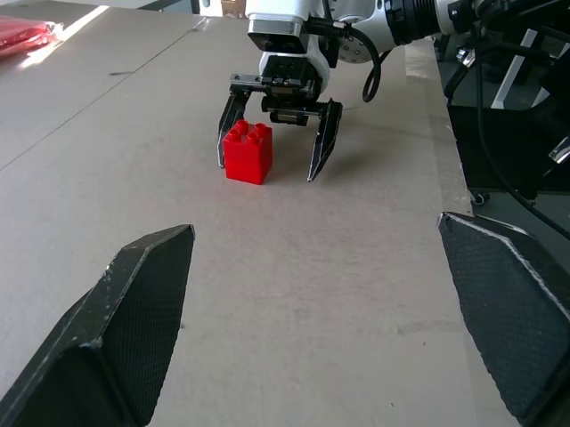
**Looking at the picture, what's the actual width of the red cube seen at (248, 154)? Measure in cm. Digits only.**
3.9

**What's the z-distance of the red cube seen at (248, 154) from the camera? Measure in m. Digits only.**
0.272

